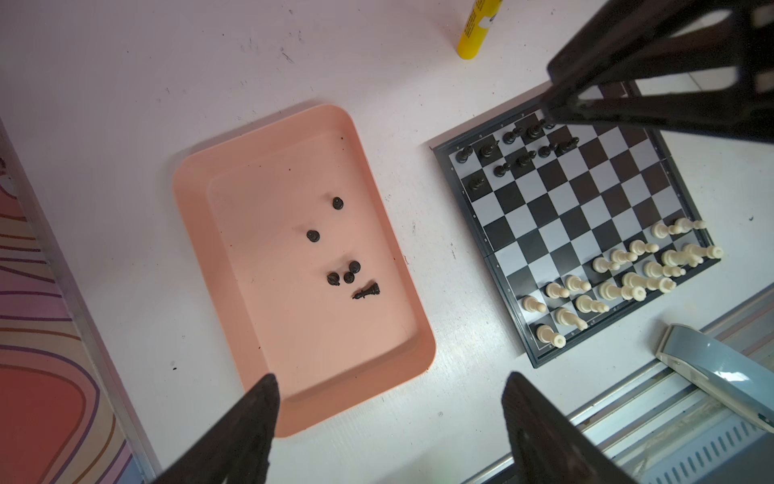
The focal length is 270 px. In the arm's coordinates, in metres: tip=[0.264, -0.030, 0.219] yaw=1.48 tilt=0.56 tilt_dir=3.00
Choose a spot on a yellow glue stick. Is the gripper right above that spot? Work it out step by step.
Yellow glue stick: at (485, 17)
Where the gripper would land: (379, 305)
Gap right in the picture ≈ 0.103 m
Gap up in the picture ≈ 0.269 m
Picture right, in the arm's axes = (cos(yaw), sin(yaw)) = (cos(1.48), sin(1.48)) = (0.091, 0.996)
Picture up, in the arm's axes = (-sin(yaw), cos(yaw)) = (-0.996, 0.091)
Move = gap right × picture right + gap up × picture up = 0.103 × (0.091, 0.996) + 0.269 × (-0.996, 0.091) = (-0.259, 0.127) m
New position = tip + move = (0.264, -0.030) + (-0.259, 0.127) = (0.005, 0.097) m
Distance to move = √((-0.259)² + 0.127²) = 0.288 m
Lined up (within 0.02 m)? 0.288 ≥ 0.02, so no
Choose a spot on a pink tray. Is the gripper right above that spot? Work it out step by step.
Pink tray: at (256, 188)
Where the gripper would land: (379, 305)
Gap right in the picture ≈ -0.138 m
Gap up in the picture ≈ 0.121 m
Picture right, in the arm's axes = (cos(yaw), sin(yaw)) = (cos(1.48), sin(1.48)) = (0.091, 0.996)
Picture up, in the arm's axes = (-sin(yaw), cos(yaw)) = (-0.996, 0.091)
Move = gap right × picture right + gap up × picture up = -0.138 × (0.091, 0.996) + 0.121 × (-0.996, 0.091) = (-0.133, -0.126) m
New position = tip + move = (0.264, -0.030) + (-0.133, -0.126) = (0.131, -0.156) m
Distance to move = √((-0.133)² + (-0.126)²) = 0.183 m
Lined up (within 0.02 m)? 0.183 ≥ 0.02, so no
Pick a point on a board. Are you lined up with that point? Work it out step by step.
Board: at (568, 207)
Where the gripper would land: (379, 305)
Gap right in the picture ≈ 0.210 m
Gap up in the picture ≈ 0.101 m
Picture right, in the arm's axes = (cos(yaw), sin(yaw)) = (cos(1.48), sin(1.48)) = (0.091, 0.996)
Picture up, in the arm's axes = (-sin(yaw), cos(yaw)) = (-0.996, 0.091)
Move = gap right × picture right + gap up × picture up = 0.210 × (0.091, 0.996) + 0.101 × (-0.996, 0.091) = (-0.081, 0.218) m
New position = tip + move = (0.264, -0.030) + (-0.081, 0.218) = (0.183, 0.188) m
Distance to move = √((-0.081)² + 0.218²) = 0.233 m
Lined up (within 0.02 m)? 0.233 ≥ 0.02, so no
